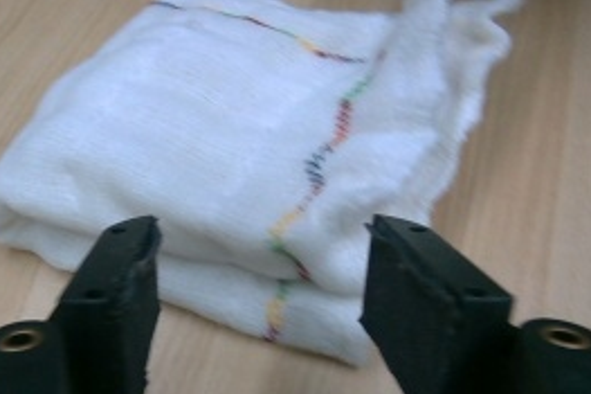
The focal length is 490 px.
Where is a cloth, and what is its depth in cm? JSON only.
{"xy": [261, 120], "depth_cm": 16.1}
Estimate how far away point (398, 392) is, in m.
0.14
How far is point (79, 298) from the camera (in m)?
0.07
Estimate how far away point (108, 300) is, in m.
0.07
